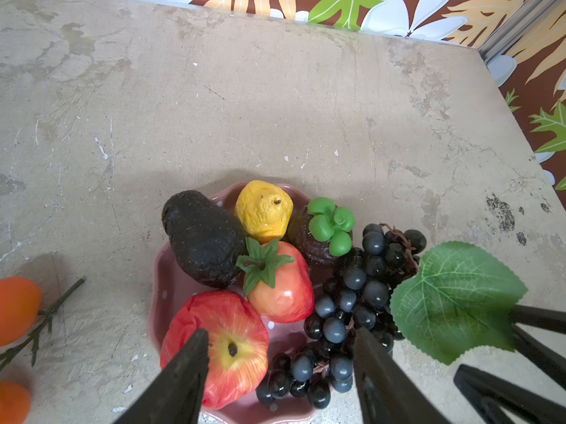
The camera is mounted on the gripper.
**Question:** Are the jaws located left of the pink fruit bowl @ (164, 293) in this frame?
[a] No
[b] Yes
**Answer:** a

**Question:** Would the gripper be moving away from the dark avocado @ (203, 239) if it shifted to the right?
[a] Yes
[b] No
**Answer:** a

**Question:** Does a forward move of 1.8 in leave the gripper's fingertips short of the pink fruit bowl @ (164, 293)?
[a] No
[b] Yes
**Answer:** b

